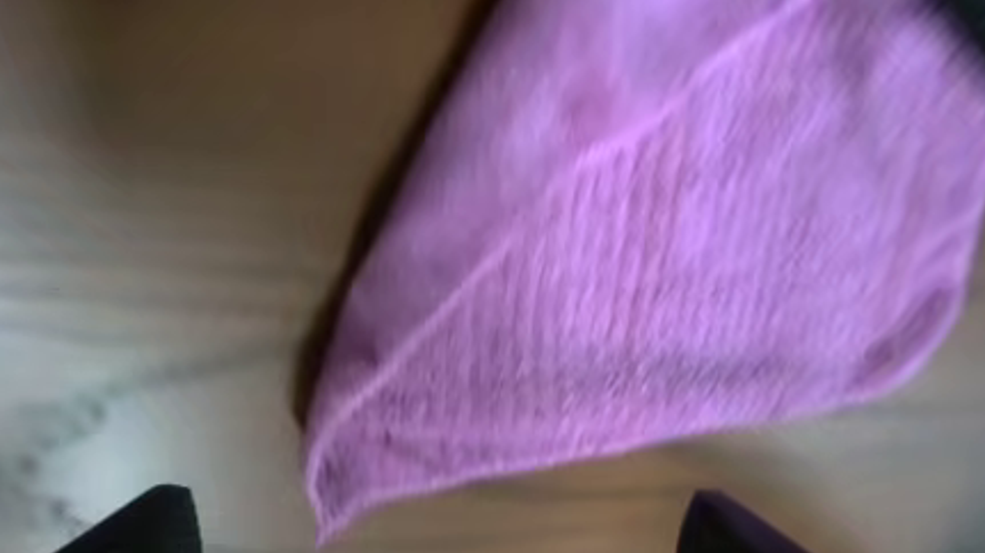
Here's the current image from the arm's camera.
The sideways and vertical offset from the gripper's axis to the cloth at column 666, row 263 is 7.7 centimetres right and 3.5 centimetres down.
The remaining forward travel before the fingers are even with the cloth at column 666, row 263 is 14.8 centimetres.
